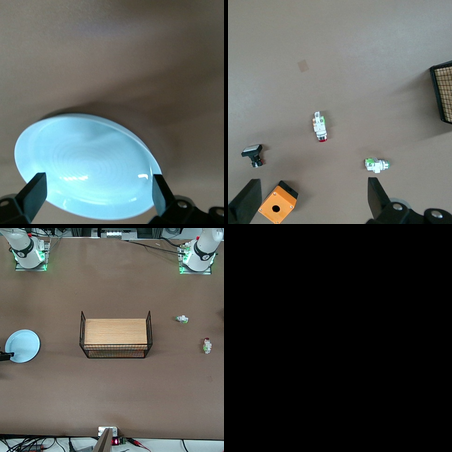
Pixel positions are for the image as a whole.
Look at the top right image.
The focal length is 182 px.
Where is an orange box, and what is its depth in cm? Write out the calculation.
Location: (277, 203)
Edge pixels: (268, 194), (290, 212)
Apparent size = √((290 - 268)² + (212 - 194)²) = 28 px
Physical size ≈ 7.6 cm
Distance = focal length × physical size / apparent size = 182 × 7.6 / 28 = 49.4 cm
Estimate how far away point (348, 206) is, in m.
0.56
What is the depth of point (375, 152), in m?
0.53
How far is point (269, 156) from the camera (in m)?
0.54
